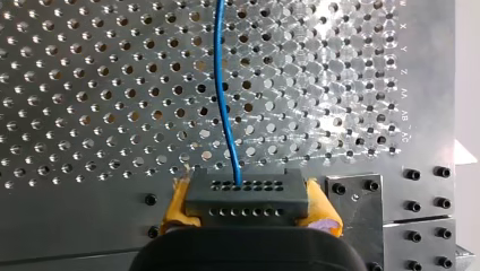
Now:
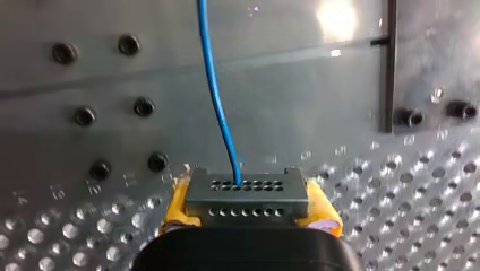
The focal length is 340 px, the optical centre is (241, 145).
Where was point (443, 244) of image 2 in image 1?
out of view
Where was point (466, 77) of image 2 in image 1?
[374, 249]
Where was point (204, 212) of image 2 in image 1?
moved
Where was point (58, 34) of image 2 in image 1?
[152, 221]
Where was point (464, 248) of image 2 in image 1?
out of view
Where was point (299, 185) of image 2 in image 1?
on the gripper
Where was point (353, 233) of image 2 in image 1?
out of view
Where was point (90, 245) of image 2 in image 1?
out of view
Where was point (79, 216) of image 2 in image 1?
out of view
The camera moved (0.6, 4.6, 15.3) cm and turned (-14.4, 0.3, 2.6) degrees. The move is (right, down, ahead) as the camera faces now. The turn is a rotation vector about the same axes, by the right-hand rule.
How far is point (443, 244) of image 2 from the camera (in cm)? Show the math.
Same point in image 1: out of view, so can't triangulate
Depth by eye: about 22.9 cm
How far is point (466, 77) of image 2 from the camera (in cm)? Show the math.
Same point in image 1: (374, 249)
Lens distortion: small
Corrected for the turn = (374, 249) rotated by (14.4, -0.3, -2.6) degrees = (369, 155)
Shift in x = 369 - 466 = -97 px
Pixels from centre = 369 - 241 = 128 px
Depth = (focal length * move right - pixels from centre * move ahead) / shift = (340 * 0.6 - 128 * 15.3) / (-97) = (204 - 1958.4) / (-97) = -1754.4 / (-97) = 18.1 cm
